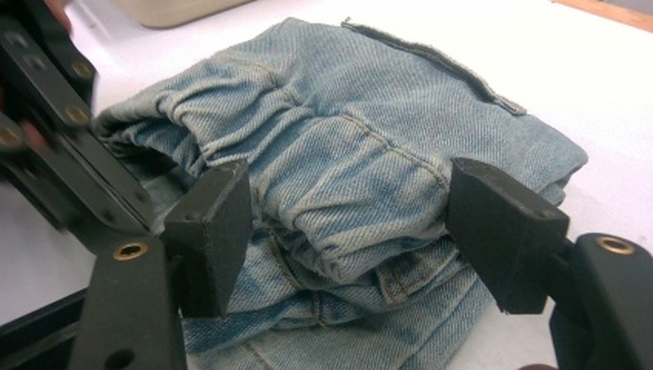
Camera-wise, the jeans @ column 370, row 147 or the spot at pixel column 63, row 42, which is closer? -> the jeans @ column 370, row 147
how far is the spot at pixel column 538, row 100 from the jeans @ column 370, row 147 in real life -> 19.3 centimetres
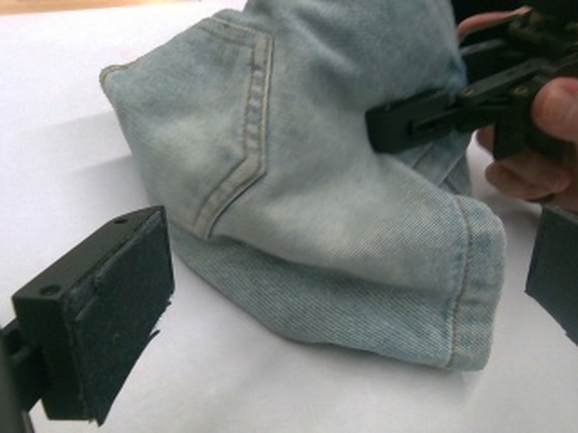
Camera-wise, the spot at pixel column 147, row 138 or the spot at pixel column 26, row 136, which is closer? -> the spot at pixel column 147, row 138
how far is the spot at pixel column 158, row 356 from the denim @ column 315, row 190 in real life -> 8.9 centimetres
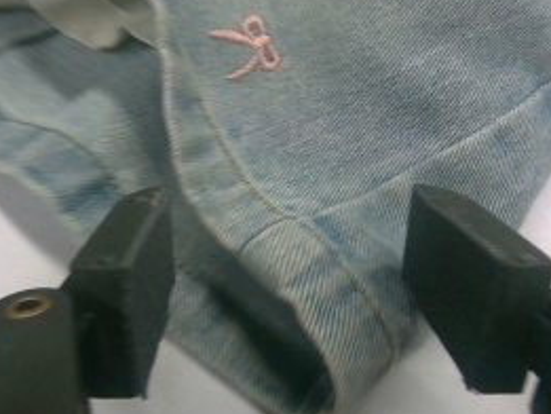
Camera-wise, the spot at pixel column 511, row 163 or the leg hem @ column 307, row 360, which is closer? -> the leg hem @ column 307, row 360
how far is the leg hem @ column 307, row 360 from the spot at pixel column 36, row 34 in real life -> 12.4 centimetres
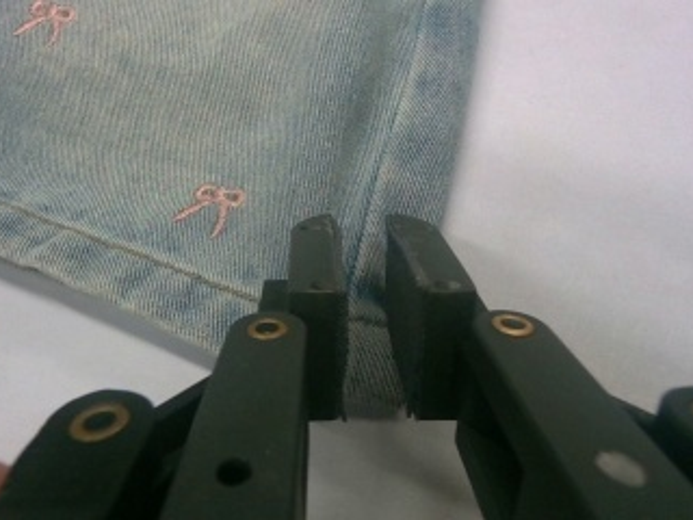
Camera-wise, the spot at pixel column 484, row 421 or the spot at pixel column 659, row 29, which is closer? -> the spot at pixel column 484, row 421
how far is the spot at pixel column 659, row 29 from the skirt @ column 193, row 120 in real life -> 14.2 centimetres
